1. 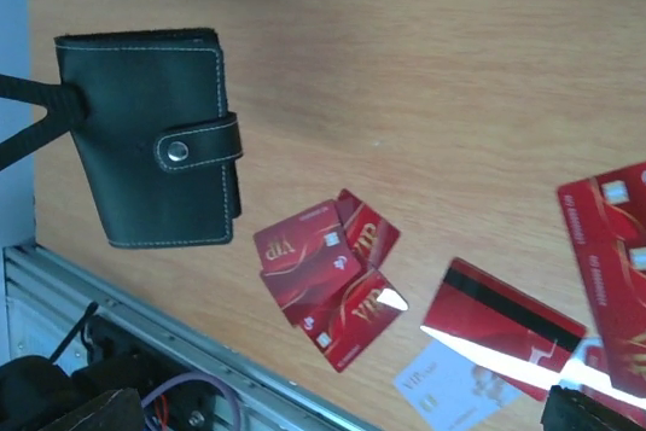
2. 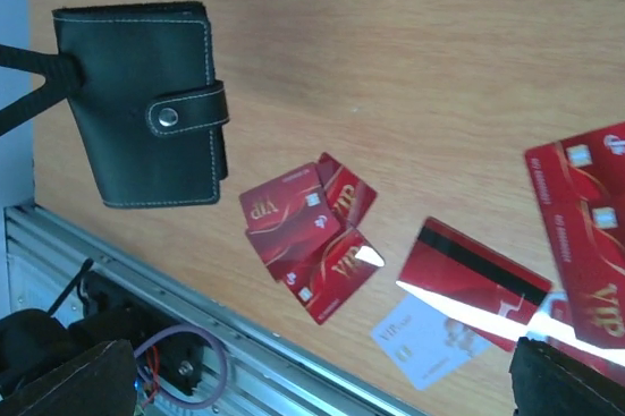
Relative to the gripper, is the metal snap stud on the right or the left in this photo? left
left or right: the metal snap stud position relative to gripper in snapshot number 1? left
